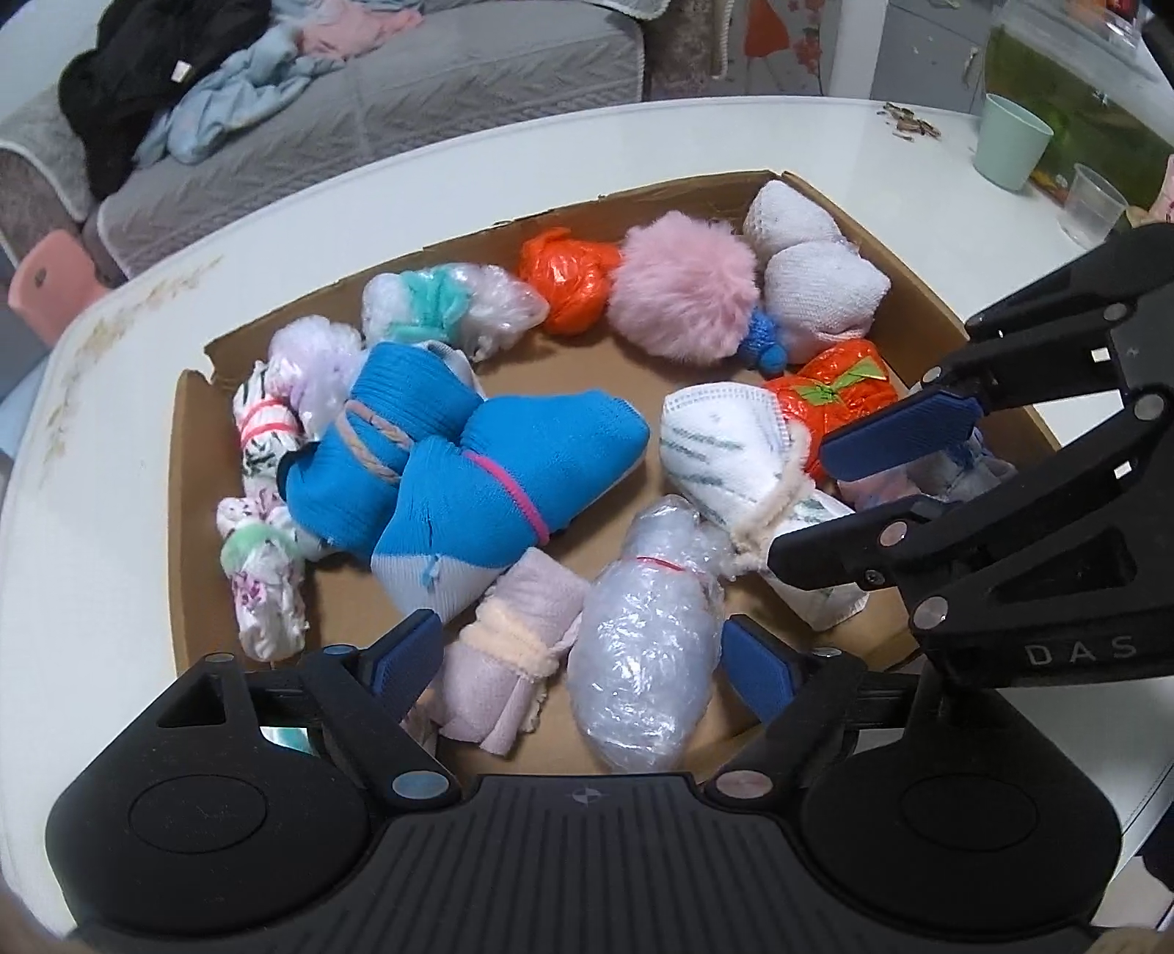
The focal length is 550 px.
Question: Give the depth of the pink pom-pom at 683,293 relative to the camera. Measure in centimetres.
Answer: Around 20.6 centimetres

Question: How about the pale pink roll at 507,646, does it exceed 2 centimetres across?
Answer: Yep

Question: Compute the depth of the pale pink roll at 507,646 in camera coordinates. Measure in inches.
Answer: Around 6.2 inches

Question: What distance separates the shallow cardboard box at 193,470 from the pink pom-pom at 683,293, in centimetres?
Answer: Around 21.4 centimetres

